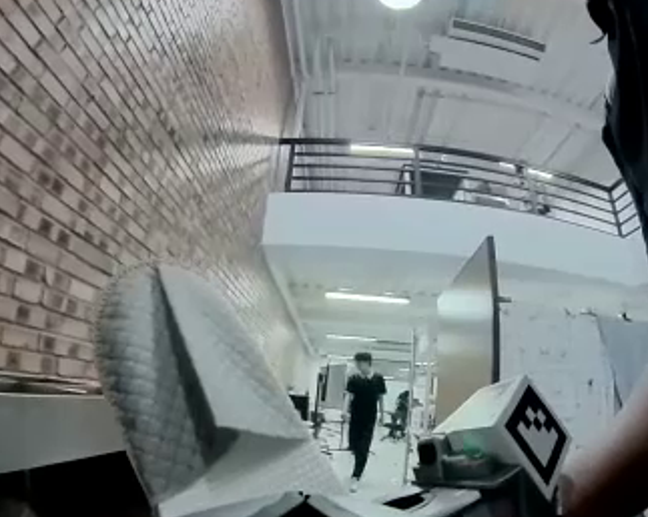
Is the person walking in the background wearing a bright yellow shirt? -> No, the person's shirt is dark.
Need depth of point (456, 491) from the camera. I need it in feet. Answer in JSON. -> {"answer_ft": 0.5}
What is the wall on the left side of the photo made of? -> Brick
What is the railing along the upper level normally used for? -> Keeping people from falling
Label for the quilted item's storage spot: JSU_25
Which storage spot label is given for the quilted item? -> JSU_25
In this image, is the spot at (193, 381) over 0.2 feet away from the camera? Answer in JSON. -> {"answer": true}
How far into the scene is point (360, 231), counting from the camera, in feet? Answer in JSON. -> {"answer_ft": 10.0}
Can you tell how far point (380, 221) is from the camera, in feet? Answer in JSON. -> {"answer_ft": 10.2}
